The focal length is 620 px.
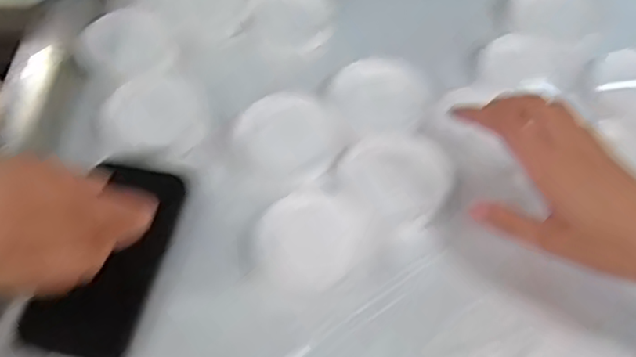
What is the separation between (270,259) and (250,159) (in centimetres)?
8.3

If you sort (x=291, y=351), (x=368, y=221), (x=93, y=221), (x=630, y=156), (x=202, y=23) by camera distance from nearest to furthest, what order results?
(x=93, y=221) < (x=291, y=351) < (x=368, y=221) < (x=630, y=156) < (x=202, y=23)

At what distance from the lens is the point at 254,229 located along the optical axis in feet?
1.427

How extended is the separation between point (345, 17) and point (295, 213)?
21.3 cm

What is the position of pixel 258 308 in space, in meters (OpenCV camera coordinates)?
(-0.038, 0.084, 0.400)

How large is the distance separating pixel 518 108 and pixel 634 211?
3.79 inches

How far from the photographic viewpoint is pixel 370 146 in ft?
1.559

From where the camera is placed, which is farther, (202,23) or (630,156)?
(202,23)

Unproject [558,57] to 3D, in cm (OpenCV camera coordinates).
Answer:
(20.5, -10.3, 53.1)

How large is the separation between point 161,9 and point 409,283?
0.335m

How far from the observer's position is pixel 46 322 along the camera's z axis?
414 mm

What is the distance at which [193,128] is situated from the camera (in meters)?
0.494

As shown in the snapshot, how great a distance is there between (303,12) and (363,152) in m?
0.168

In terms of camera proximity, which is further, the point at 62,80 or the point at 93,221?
the point at 62,80

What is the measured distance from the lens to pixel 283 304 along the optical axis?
0.403 metres

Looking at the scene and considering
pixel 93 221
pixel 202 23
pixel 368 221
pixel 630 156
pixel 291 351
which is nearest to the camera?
pixel 93 221

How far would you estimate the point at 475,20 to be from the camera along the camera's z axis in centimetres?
55.9

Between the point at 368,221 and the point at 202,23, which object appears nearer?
the point at 368,221

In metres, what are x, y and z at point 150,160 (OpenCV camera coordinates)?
(-0.127, -0.014, 0.473)

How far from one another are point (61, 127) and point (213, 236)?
0.153m

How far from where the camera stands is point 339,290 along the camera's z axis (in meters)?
0.413

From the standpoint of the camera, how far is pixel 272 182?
45.4 cm
